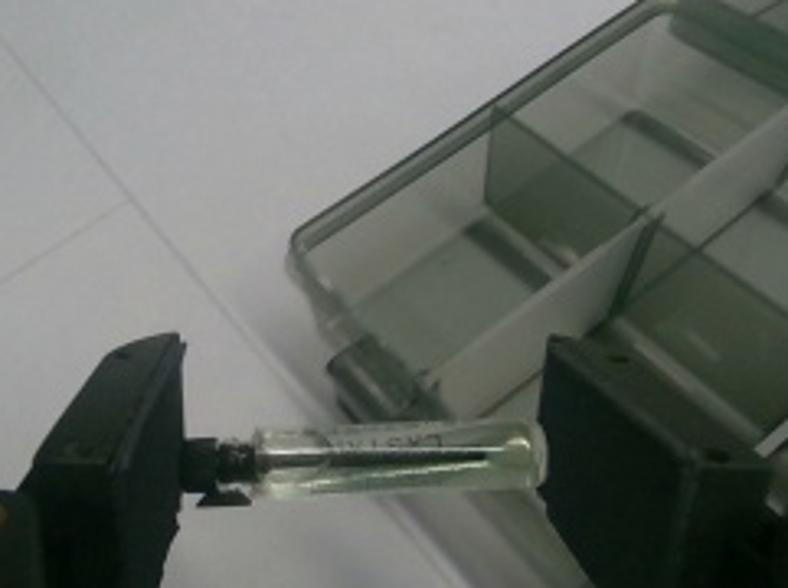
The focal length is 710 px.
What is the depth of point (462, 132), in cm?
17.6
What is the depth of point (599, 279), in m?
0.160
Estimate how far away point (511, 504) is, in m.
0.164
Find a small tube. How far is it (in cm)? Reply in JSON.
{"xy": [426, 455], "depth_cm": 8.4}
